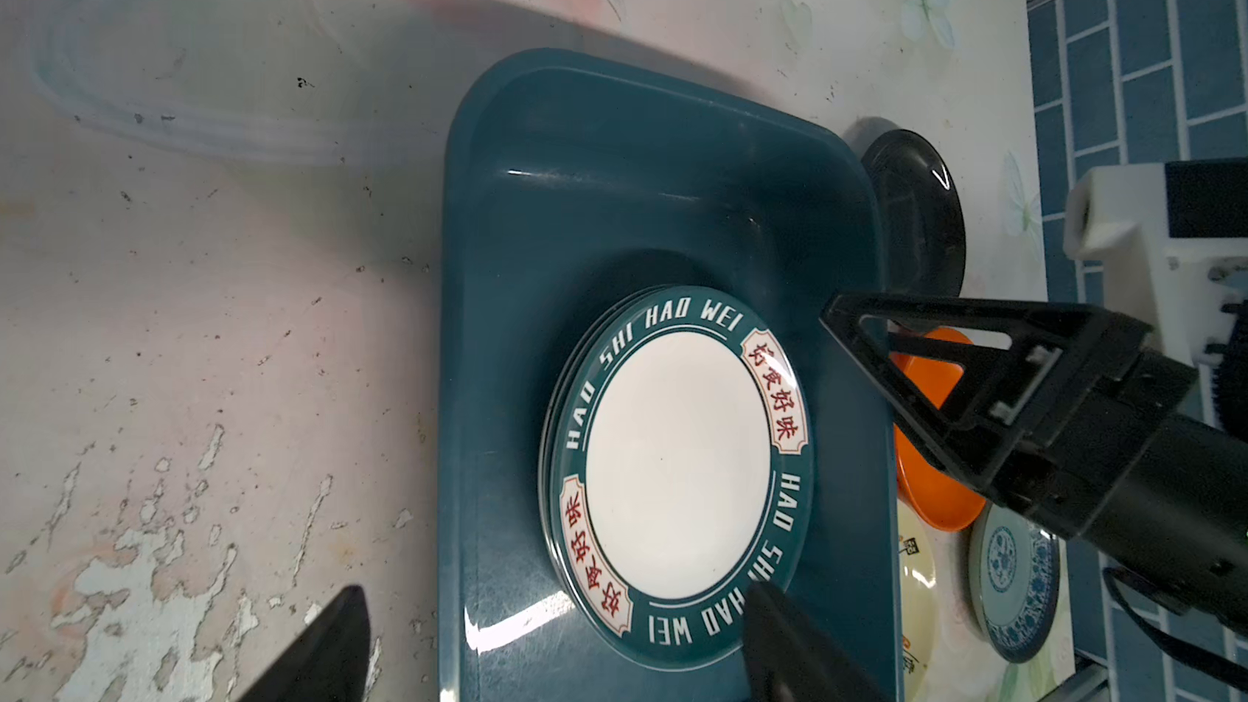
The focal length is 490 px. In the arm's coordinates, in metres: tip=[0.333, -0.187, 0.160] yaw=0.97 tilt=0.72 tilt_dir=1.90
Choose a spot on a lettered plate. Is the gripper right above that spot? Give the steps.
Lettered plate: pixel (678, 485)
Where the gripper would land: (394, 466)
Error right in the picture ≈ 0.143 m
Error up in the picture ≈ -0.017 m
Picture right, in the arm's axes = (cos(yaw), sin(yaw)) = (cos(0.97), sin(0.97)) = (0.565, 0.825)
Picture up, in the arm's axes = (-sin(yaw), cos(yaw)) = (-0.825, 0.565)
Move = error right * picture right + error up * picture up = 0.143 * (0.565, 0.825) + (-0.017) * (-0.825, 0.565) = (0.095, 0.108) m
Goal = tip + move = (0.333, -0.187) + (0.095, 0.108) = (0.428, -0.079) m
Length of the move = sqrt(0.095^2 + 0.108^2) = 0.144 m
Lined up (within 0.02 m)? 0.144 >= 0.02, so no
